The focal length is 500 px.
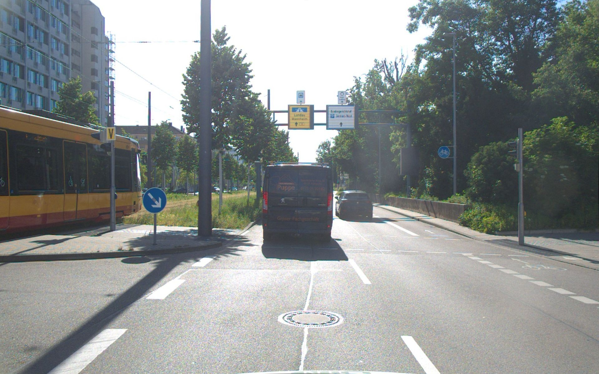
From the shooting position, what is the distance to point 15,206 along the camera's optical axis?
1286 centimetres

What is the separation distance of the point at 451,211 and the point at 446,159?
6.46 m

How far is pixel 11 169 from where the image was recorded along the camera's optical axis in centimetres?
1427

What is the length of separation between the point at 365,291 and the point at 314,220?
6109 mm

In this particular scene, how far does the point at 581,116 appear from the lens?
898 inches

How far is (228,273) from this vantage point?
9127 mm

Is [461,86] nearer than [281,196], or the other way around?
[281,196]

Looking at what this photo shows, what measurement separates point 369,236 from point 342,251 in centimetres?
454

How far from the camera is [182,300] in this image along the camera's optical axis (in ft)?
22.4

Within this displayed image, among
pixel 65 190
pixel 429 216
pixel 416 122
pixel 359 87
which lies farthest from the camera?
pixel 359 87

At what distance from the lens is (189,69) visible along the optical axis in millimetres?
21452

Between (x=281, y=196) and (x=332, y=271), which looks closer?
(x=332, y=271)

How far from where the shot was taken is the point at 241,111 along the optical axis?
2114cm

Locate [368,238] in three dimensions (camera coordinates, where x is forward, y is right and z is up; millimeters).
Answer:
(16414, 2093, -1685)

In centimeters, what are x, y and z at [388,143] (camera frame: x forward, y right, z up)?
(5396, 903, 415)

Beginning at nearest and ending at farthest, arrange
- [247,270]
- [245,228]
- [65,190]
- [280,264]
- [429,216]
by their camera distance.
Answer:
[247,270], [280,264], [65,190], [245,228], [429,216]

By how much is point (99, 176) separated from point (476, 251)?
42.3ft

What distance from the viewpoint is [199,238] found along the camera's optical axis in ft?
48.4

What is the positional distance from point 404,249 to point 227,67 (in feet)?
37.1

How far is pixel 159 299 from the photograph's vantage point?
687 centimetres

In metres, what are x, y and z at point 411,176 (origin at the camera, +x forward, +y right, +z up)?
(44.14, 9.40, 0.63)

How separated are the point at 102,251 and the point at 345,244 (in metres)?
6.48

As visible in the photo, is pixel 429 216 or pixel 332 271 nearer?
pixel 332 271
